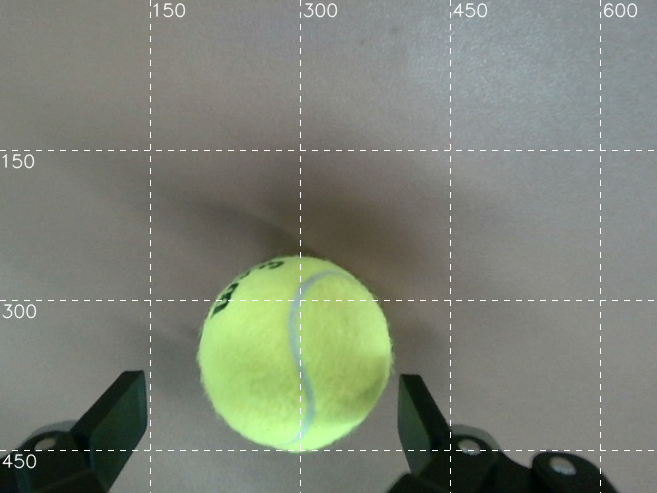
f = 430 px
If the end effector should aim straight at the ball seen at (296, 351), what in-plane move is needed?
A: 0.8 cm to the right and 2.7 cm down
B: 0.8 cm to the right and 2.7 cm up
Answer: B: 0.8 cm to the right and 2.7 cm up
